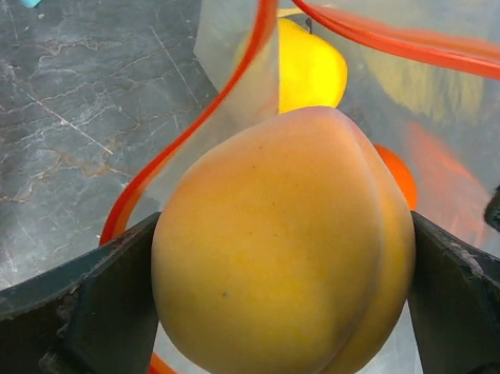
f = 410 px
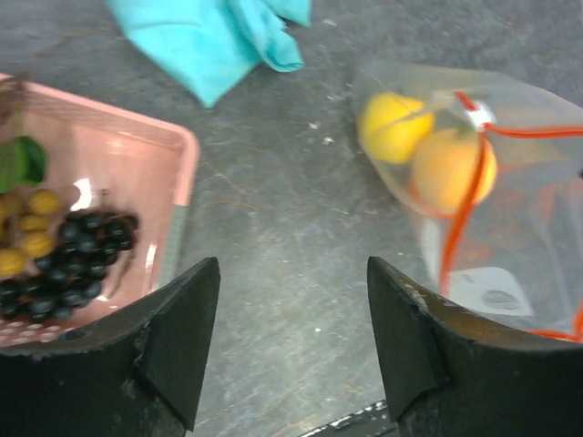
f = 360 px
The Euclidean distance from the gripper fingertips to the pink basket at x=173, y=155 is eleven inches.
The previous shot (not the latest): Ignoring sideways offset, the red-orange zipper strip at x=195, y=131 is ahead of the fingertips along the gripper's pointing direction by five inches.
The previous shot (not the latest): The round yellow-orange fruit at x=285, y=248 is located two inches from the end effector's fingertips.
